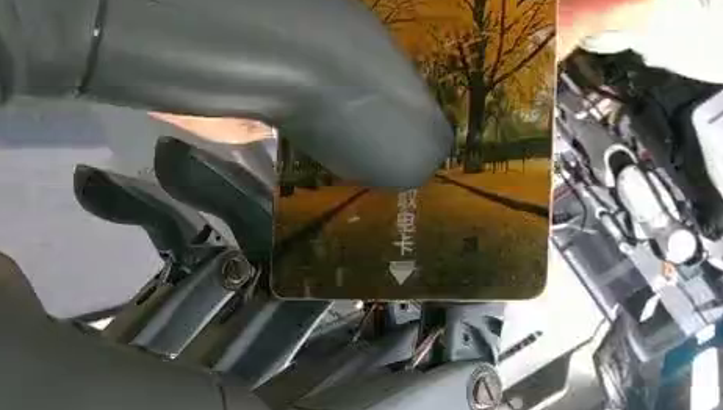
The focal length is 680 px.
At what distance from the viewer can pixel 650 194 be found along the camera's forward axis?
1.81 m

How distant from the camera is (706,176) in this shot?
68.19 inches

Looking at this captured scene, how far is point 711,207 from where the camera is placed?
1.75 metres

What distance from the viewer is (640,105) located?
193.9 cm

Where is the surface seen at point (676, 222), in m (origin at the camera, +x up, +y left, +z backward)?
(-0.048, -0.869, -1.780)

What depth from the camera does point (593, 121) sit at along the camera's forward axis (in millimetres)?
2059

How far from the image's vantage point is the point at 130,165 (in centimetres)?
154.9

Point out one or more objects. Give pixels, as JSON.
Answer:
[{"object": "card", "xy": [493, 119]}]

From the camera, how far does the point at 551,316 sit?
6481 mm

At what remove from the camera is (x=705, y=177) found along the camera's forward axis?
174.3cm
